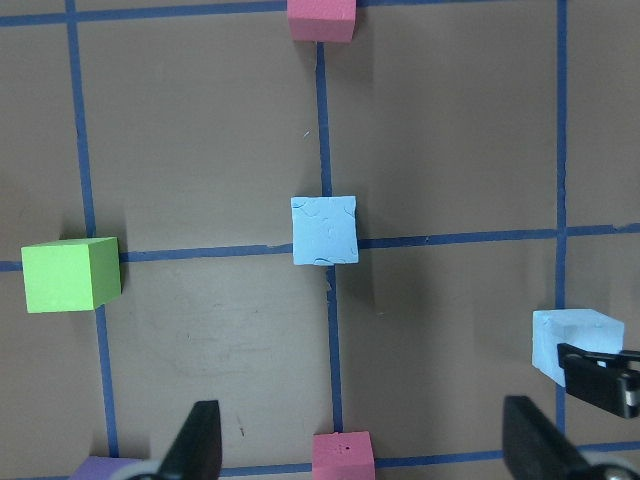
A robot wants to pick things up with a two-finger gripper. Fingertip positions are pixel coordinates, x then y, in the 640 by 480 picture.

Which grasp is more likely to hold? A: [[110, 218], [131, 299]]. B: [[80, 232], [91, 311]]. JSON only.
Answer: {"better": "B", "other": "slips"}

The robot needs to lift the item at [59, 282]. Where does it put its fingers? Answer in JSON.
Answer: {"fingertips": [[61, 233], [90, 312]]}

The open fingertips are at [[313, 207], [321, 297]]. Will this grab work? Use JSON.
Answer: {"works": false, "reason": "finger_hits_object"}

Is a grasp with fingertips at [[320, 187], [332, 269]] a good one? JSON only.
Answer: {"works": true}

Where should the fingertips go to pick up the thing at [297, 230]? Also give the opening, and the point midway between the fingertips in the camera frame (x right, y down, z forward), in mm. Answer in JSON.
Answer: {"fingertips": [[282, 230], [364, 227]], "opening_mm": 77, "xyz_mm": [1, -12, 438]}

